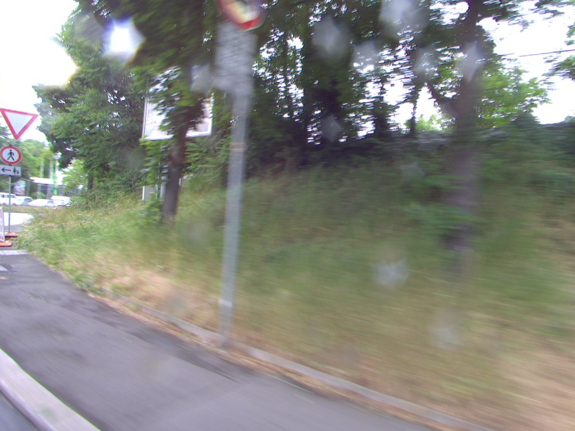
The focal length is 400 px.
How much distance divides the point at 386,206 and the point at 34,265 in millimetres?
7439

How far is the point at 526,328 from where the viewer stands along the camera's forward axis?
3.85m

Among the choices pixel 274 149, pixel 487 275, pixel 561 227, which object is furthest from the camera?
pixel 274 149

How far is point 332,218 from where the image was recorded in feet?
25.6

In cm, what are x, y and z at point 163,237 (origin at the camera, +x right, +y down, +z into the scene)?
(-241, 43, 796)

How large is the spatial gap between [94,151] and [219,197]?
11644 millimetres

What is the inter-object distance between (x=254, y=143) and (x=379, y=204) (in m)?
5.48

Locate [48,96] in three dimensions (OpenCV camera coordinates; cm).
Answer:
(-1200, -576, 2131)

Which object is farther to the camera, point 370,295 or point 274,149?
point 274,149

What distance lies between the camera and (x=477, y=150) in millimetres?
4592

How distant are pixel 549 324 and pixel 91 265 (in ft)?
24.9

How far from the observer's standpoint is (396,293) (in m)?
4.42

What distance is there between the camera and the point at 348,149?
11.2m

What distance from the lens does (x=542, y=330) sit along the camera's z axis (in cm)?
373

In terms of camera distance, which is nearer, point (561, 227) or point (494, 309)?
point (494, 309)

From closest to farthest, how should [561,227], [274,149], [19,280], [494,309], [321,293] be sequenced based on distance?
1. [494,309]
2. [321,293]
3. [561,227]
4. [19,280]
5. [274,149]

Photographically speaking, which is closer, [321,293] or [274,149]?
[321,293]

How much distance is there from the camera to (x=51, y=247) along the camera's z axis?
9.55 meters

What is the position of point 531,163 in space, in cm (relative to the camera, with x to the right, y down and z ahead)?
(491, -102, 769)

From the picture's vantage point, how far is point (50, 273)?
319 inches

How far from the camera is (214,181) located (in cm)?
1286

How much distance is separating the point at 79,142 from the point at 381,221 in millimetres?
20477

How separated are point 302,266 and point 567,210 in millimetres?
4849
